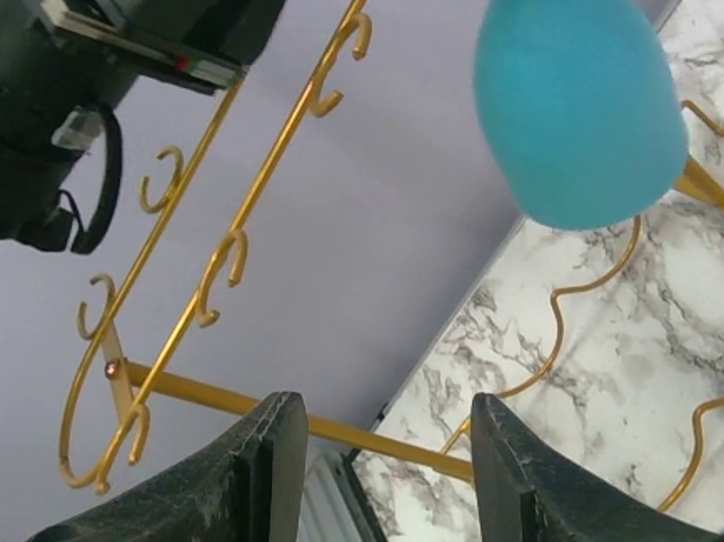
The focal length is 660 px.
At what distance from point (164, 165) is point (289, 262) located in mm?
138

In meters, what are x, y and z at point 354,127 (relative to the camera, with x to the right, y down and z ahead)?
(-0.005, -0.122, 0.573)

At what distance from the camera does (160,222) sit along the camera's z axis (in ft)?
1.023

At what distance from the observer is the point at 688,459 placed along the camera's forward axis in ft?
1.309

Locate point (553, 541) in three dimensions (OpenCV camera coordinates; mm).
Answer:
(20, 28, 64)

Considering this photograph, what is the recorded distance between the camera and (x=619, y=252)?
1.676 feet

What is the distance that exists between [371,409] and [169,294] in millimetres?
260

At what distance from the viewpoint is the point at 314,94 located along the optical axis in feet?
0.796

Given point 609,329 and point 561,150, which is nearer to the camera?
point 561,150

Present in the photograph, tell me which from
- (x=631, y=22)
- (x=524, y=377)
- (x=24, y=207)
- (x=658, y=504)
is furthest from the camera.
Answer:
(x=524, y=377)

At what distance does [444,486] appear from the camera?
564 millimetres

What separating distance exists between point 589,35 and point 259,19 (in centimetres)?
11.5

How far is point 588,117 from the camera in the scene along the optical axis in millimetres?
213

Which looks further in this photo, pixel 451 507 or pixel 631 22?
pixel 451 507

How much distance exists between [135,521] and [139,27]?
0.177 meters

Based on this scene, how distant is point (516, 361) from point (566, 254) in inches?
4.01

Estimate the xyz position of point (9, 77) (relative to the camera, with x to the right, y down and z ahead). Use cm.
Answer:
(-12.2, -6.6, 24.0)

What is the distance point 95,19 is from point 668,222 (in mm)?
419

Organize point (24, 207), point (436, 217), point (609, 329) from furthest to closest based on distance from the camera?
point (436, 217)
point (609, 329)
point (24, 207)

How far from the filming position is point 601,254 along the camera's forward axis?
52.6cm

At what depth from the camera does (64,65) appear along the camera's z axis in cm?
24.0

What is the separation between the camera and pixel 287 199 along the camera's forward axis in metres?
0.582

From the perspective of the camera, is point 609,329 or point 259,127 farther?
point 259,127
